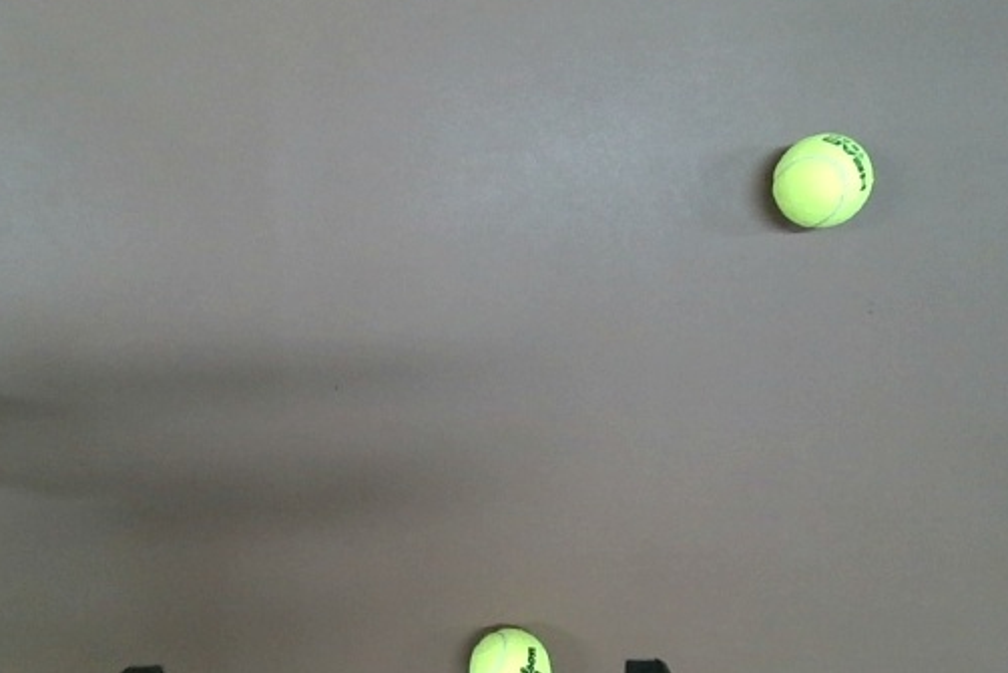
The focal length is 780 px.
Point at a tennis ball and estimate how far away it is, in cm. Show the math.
Location: (826, 177)
Edge pixels: (814, 135), (832, 226)
Apparent size = √((832 − 814)² + (226 − 135)²) = 93 px
Real size ≈ 6.6 cm
Distance from the camera = focal length × real size ÷ apparent size = 780 × 6.6 ÷ 93 = 55.4 cm
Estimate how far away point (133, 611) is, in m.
0.68
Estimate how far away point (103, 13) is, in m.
0.58
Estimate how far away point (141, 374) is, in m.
0.64
